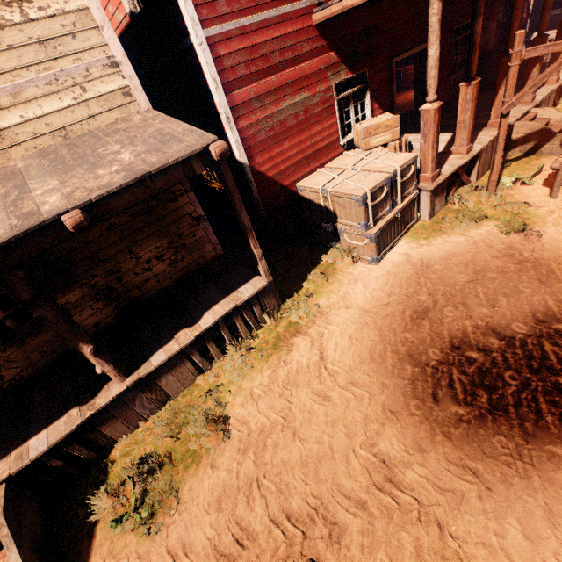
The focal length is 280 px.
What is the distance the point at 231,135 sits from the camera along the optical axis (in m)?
6.27

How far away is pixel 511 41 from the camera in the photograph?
277 inches

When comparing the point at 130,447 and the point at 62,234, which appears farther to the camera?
the point at 130,447

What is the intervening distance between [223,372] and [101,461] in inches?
95.2

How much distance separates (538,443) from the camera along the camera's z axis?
3391 mm

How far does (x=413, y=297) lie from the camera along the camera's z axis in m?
5.61

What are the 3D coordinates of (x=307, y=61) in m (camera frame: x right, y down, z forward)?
(0.64, -5.30, 6.77)

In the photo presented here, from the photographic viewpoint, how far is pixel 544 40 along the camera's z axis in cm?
795

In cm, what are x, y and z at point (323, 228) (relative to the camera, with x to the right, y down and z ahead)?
(110, -135, 726)

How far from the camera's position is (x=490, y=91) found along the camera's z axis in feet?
35.5

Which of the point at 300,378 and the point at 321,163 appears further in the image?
the point at 321,163

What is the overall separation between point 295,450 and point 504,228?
6.47m

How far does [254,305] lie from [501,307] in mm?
4472

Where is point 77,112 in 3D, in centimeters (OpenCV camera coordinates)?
(-326, -270, 451)

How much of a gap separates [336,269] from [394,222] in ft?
5.68

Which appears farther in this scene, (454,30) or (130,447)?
(454,30)

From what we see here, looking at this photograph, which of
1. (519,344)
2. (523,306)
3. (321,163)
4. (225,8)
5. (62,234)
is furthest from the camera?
(321,163)

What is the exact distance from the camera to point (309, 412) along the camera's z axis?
4.46 m

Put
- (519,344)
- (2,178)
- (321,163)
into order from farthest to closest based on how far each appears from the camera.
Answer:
(321,163) → (519,344) → (2,178)

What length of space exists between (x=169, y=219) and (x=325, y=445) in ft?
16.8

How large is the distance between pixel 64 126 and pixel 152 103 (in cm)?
522

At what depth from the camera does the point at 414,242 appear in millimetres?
6855

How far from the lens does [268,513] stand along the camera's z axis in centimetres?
362
